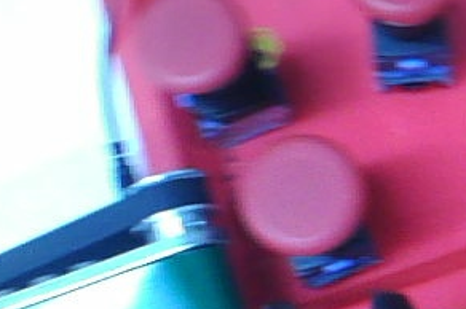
Could you tell me the width of the red button at x=299, y=191? Report lengths in centimetres.
3.9 centimetres
For this image, determine the depth of the red button at x=299, y=191. Report lengths in centimetres.
23.9 centimetres
